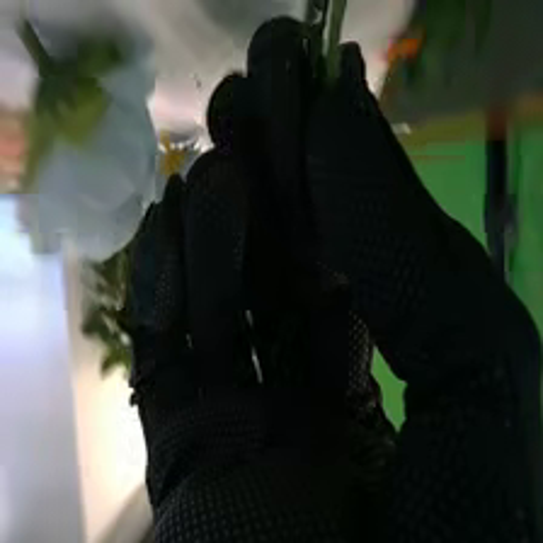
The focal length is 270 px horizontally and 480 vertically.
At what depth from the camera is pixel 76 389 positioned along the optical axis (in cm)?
258.0

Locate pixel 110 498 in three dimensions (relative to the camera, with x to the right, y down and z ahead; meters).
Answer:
(-1.699, 1.336, 2.816)

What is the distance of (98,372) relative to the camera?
2731mm

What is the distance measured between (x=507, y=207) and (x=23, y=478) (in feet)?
12.06

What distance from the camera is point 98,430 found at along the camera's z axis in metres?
2.73

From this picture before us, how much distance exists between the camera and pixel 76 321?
259.4cm

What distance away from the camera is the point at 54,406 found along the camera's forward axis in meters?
2.55

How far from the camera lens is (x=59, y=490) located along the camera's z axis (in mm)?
2594

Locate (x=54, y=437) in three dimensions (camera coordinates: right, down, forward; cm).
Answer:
(-207.8, 89.5, 256.8)

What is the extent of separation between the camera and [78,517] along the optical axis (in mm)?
2608

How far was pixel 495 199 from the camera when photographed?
346 millimetres
